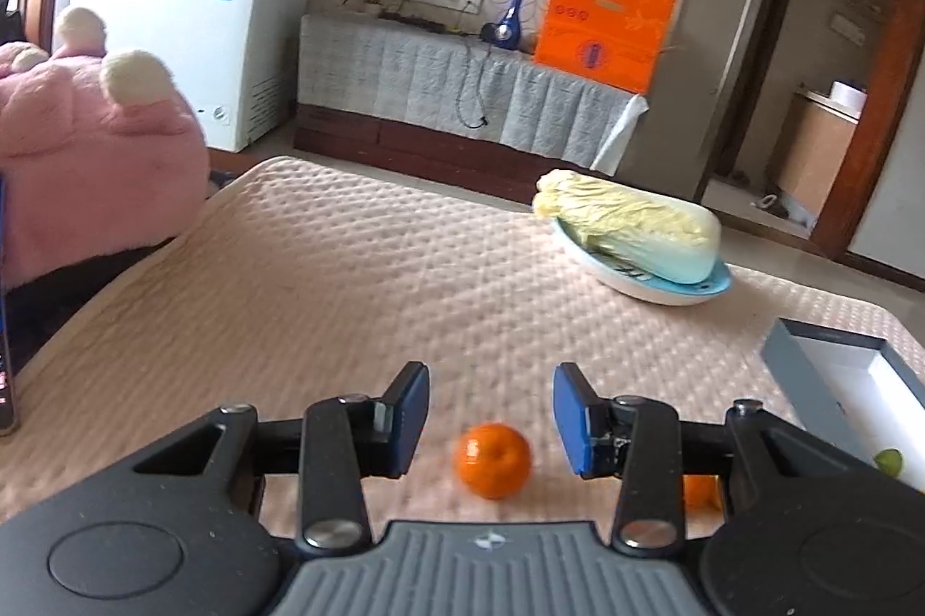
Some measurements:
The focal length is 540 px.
Q: Which is it for the small orange at (x=494, y=460) to reach the plate at (x=666, y=293): farther from the camera, or closer to it?
A: farther
Q: If the gripper picked up the small orange at (x=494, y=460), would it bring it closer to the camera or farther from the camera to place it at the open box at (x=791, y=367)?
A: farther
Q: Moving the open box at (x=791, y=367) toward the small orange at (x=494, y=460): is that a move to the left or to the right in this view?
A: left
Q: With the small orange at (x=494, y=460) as the reference, is the plate at (x=666, y=293) to its left or right in the image?
A: right
